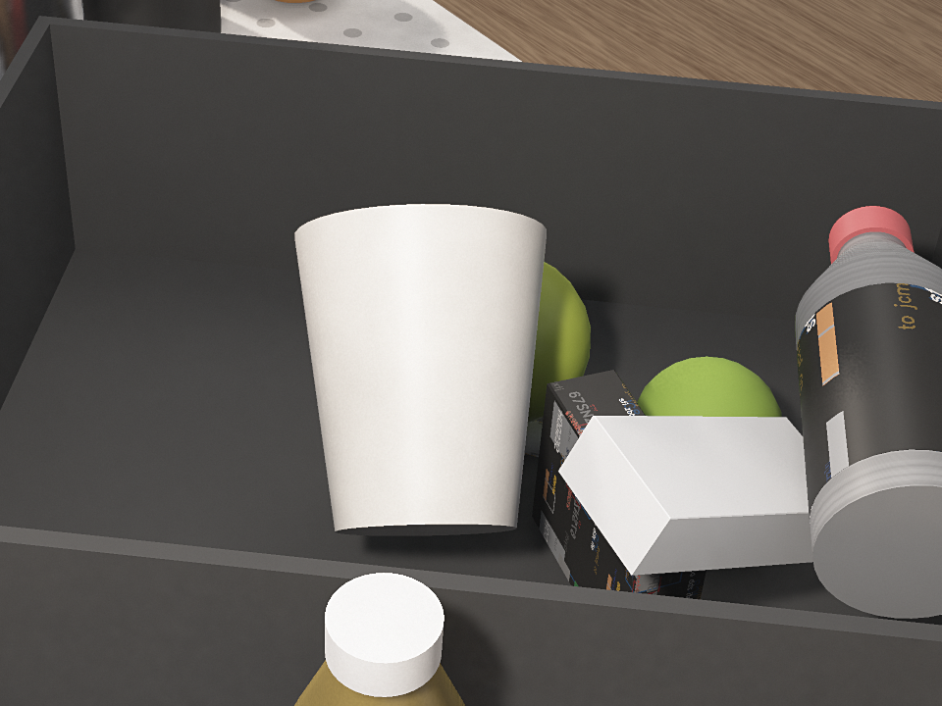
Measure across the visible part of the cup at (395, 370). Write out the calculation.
Actual size ≈ 7.6 cm
Edge pixels: (313, 370), (532, 370)
Apparent size = 532 - 313 = 219 px
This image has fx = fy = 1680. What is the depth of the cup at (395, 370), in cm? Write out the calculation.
Distance = focal length × actual size / apparent size = 1680 × 7.6 / 219 = 58.3 cm
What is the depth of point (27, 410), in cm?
69.5
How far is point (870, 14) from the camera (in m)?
3.000
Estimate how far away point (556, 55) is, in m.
2.821
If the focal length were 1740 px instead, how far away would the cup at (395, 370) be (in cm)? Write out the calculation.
Distance = focal length × actual size / apparent size = 1740 × 7.6 / 219 = 60.4 cm
